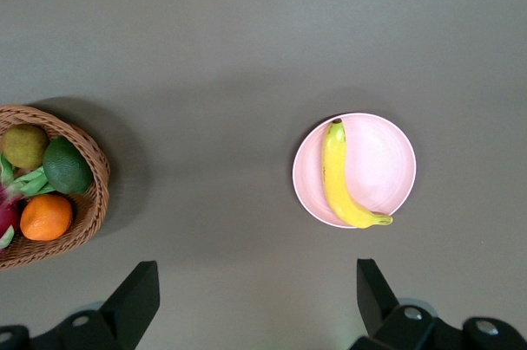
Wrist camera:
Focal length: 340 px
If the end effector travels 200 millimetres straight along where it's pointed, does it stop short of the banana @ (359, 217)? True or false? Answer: True
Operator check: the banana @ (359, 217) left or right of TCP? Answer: Right
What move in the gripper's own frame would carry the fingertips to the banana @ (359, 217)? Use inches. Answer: Right by 5.7 inches, down by 4.1 inches and forward by 14.6 inches
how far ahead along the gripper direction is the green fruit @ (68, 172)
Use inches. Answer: ~12.7 inches
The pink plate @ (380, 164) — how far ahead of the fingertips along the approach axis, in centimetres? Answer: ~39.0 centimetres
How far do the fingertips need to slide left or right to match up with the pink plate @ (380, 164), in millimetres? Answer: Right by 181 millimetres
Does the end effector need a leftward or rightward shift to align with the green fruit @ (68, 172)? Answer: Left
